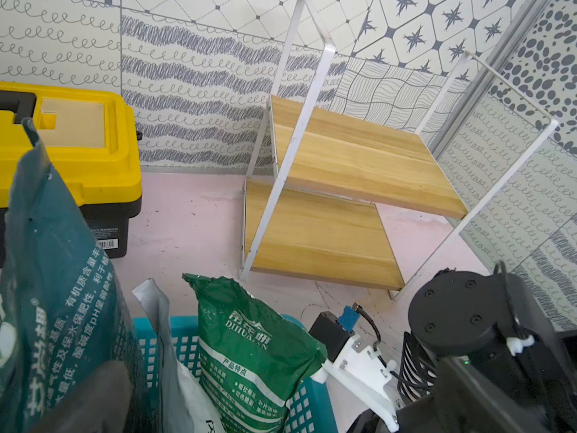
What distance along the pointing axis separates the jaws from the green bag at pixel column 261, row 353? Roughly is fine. About 10 cm
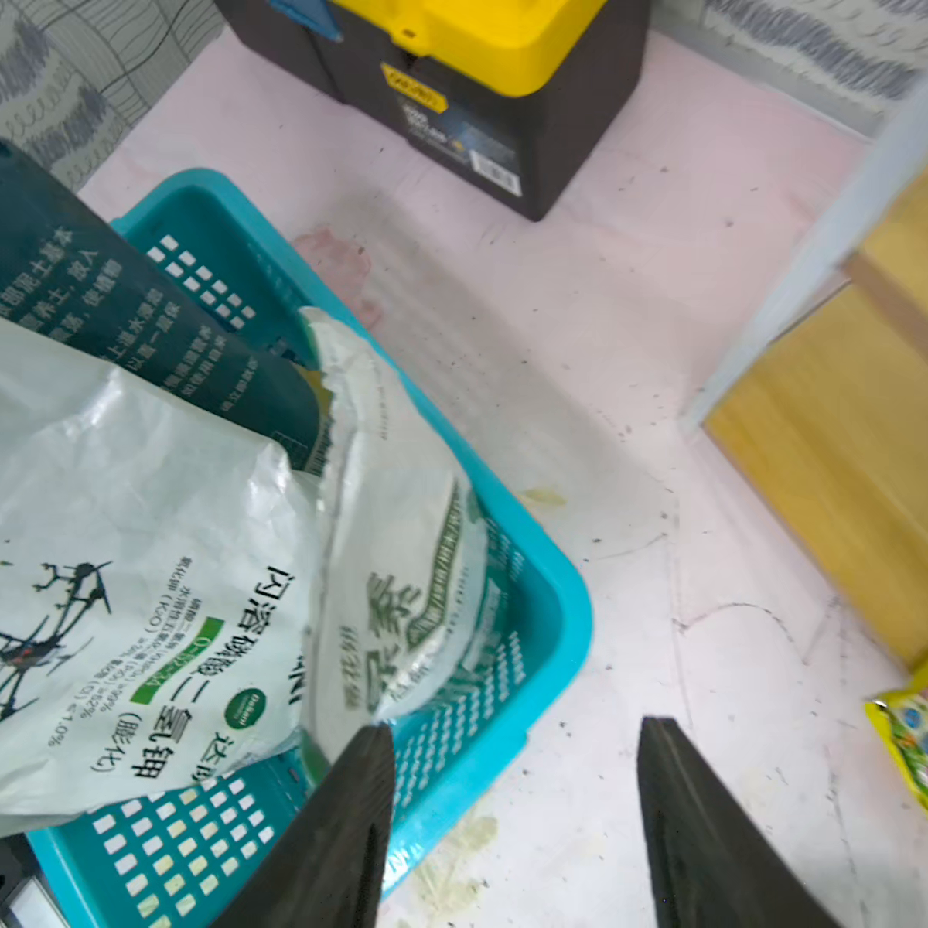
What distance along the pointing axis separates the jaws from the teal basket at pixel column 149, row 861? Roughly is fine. About 8 cm
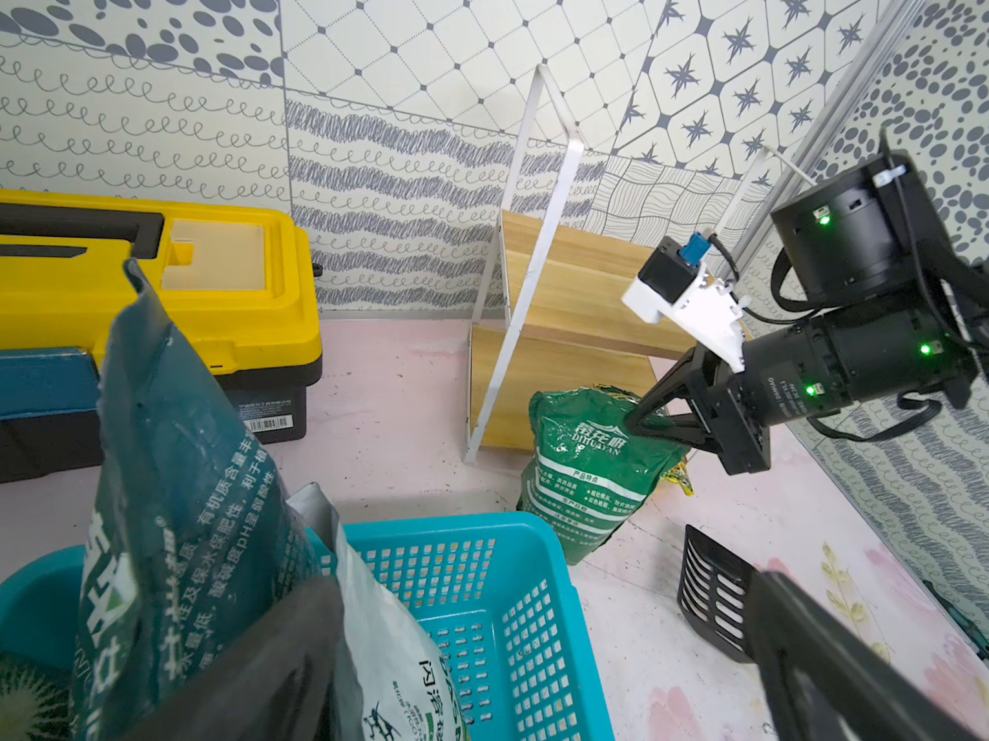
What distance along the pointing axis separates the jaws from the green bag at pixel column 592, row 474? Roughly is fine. About 22 cm
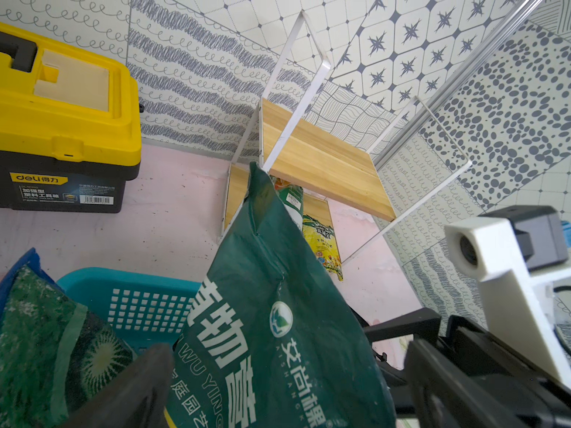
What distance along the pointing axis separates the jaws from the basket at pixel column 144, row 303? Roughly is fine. About 17 cm
